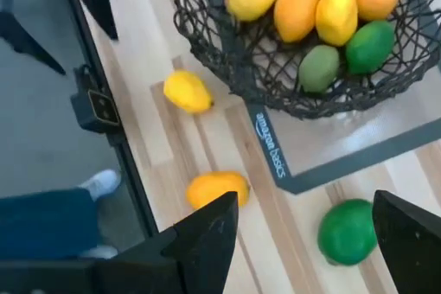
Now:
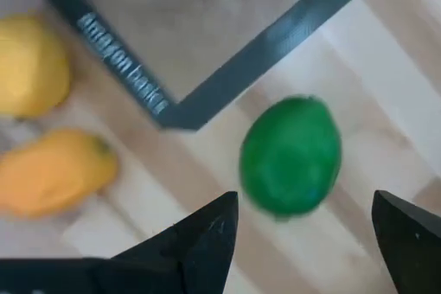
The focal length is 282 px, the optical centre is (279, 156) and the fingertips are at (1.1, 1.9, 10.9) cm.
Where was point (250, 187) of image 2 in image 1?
[322, 241]
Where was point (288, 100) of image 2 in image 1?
[358, 200]
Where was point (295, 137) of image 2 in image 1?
[357, 223]
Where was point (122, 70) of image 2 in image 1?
[269, 147]
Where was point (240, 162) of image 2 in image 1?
[320, 226]
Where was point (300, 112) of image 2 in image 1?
[363, 210]
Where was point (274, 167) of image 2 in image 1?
[341, 235]
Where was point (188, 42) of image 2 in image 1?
[309, 145]
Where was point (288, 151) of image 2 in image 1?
[351, 229]
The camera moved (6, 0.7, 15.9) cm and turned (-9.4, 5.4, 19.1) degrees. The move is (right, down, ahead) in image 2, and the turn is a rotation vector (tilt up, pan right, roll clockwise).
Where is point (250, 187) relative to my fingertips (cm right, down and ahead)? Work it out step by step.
Match in image 1: (322, 241)
Lens distortion: small
Without the rotation = (322, 241) rotated by (9.4, -5.4, -19.1) degrees = (311, 179)
Parallax in x = 311 − 250 = 61 px
Pixels from centre = 311 − 279 = 32 px
Depth = (focal length × move right − pixels from centre × move ahead) ÷ parallax = (282 × 6 − 32 × 15.9) ÷ 61 = (1692 − 508.8) ÷ 61 = 1183.2 ÷ 61 = 19.4 cm
Right of the camera = (x − centre x) × depth ÷ focal length = (250 − 279) × 19.4 ÷ 282 = -2.0 cm
Down from the camera = (y − centre y) × depth ÷ focal length = (187 − 156) × 19.4 ÷ 282 = 2.1 cm
From the fingertips = (right, down, depth) − fingertips = (-2.0, 2.1, 19.4) − (1.1, 1.9, 10.9) = (-3.1, 0.2, 8.5) cm
Between the fingers? no
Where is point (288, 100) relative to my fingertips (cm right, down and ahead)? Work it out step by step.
Match in image 1: (358, 200)
Lens distortion: small
Without the rotation = (358, 200) rotated by (9.4, -5.4, -19.1) degrees = (332, 131)
Parallax in x = 332 − 288 = 44 px
Pixels from centre = 332 − 279 = 53 px
Depth = (focal length × move right − pixels from centre × move ahead) ÷ parallax = (282 × 6 − 53 × 15.9) ÷ 44 = (1692 − 842.7) ÷ 44 = 849.3 ÷ 44 = 19.3 cm
Right of the camera = (x − centre x) × depth ÷ focal length = (288 − 279) × 19.3 ÷ 282 = 0.6 cm
Down from the camera = (y − centre y) × depth ÷ focal length = (100 − 156) × 19.3 ÷ 282 = -3.8 cm
From the fingertips = (right, down, depth) − fingertips = (0.6, -3.8, 19.3) − (1.1, 1.9, 10.9) = (-0.5, -5.7, 8.4) cm
Between the fingers? no
